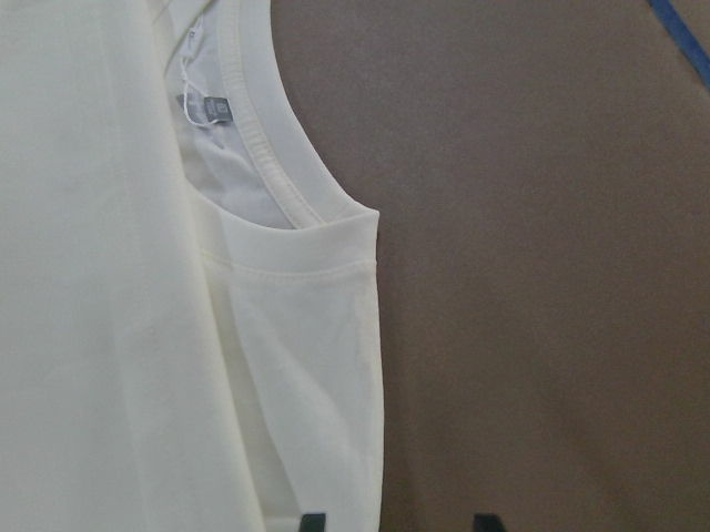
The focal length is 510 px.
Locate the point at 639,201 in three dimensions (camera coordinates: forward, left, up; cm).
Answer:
(22.3, -12.3, 2.8)

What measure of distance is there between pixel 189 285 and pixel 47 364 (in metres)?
0.065

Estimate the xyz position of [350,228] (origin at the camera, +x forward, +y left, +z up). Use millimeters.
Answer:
(223, 3, 15)

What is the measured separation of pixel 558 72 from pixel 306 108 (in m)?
0.124

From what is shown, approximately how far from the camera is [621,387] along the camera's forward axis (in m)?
0.197

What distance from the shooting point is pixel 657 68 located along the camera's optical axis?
0.811 ft

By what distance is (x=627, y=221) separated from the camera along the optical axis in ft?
0.724

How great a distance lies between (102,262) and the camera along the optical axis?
0.744 feet

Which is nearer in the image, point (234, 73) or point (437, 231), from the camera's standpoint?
point (437, 231)

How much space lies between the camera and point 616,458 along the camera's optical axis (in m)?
0.188

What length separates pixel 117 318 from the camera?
0.217m

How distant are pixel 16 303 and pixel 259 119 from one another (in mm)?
136

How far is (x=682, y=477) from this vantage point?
184mm

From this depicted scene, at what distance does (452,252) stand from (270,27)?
157mm

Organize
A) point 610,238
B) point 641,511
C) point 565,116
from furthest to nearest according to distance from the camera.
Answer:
point 565,116, point 610,238, point 641,511

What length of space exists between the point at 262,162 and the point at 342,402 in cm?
11.6

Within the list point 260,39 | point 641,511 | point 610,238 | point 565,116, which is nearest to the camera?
point 641,511

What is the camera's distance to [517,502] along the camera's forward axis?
0.606ft

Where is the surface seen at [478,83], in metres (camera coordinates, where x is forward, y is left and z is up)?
(0.251, -0.060, 0.088)

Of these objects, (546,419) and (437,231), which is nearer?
(546,419)

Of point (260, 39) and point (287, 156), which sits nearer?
point (287, 156)

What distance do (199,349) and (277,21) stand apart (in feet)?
0.583

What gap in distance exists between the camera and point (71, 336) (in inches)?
8.49
